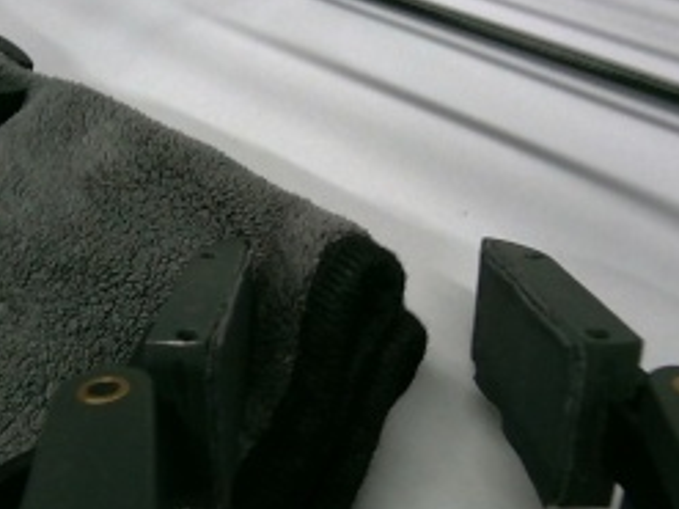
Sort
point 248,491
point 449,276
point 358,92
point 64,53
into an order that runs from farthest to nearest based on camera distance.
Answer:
point 64,53 > point 358,92 > point 449,276 > point 248,491

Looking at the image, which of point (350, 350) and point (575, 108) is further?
point (575, 108)

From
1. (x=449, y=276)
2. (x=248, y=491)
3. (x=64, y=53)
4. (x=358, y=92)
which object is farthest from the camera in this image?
(x=64, y=53)

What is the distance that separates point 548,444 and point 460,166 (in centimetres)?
7.3

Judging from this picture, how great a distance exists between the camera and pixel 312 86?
15.5 cm

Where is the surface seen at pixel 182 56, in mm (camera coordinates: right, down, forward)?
(-46, -58, 171)

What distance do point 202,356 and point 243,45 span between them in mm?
126

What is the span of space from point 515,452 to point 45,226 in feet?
0.292

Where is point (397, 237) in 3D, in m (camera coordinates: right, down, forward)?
(0.012, -0.004, 0.129)

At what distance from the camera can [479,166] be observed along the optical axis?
13.4 centimetres

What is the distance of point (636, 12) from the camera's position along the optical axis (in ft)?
0.479

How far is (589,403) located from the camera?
0.229 feet

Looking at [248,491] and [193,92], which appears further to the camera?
[193,92]

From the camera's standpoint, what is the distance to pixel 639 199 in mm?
123

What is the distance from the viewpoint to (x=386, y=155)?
5.52 inches

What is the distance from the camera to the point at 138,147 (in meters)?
0.110

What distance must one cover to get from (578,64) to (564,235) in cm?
4.6

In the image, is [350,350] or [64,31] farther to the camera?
[64,31]

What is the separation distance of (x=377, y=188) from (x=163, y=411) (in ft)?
0.273

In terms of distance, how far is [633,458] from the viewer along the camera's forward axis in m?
0.068

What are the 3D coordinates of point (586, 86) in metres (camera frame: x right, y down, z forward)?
(0.056, -0.038, 0.138)

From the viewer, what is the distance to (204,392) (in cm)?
6.6

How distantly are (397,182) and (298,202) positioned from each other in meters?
0.048
